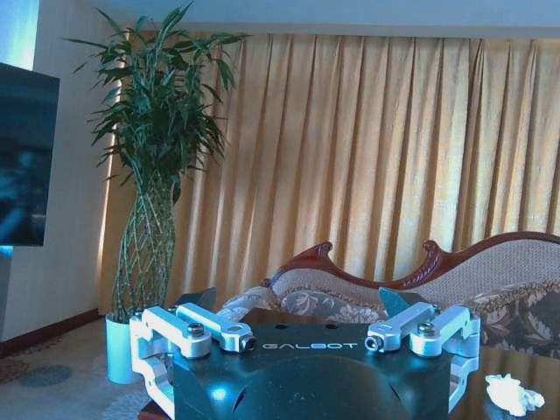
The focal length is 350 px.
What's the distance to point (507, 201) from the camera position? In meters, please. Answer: 2.315 meters from the camera.
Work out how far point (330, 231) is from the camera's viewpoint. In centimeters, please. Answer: Estimated at 250.2 centimeters.
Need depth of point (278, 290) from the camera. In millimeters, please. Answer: The depth is 1880 millimeters.
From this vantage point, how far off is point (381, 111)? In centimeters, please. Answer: I'd say 242.5 centimeters.
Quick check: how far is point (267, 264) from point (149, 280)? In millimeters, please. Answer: Roughly 885 millimeters.
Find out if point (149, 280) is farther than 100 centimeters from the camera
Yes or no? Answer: Yes
